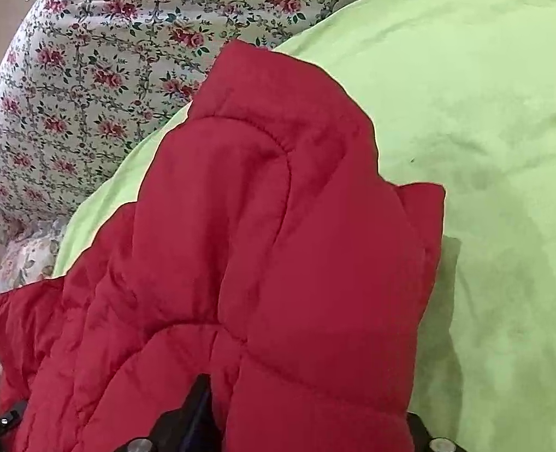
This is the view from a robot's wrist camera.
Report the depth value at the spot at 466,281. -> about 14.9 centimetres
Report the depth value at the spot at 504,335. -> about 12.0 centimetres
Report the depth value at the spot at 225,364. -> about 10.3 centimetres
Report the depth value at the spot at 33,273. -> about 62.1 centimetres
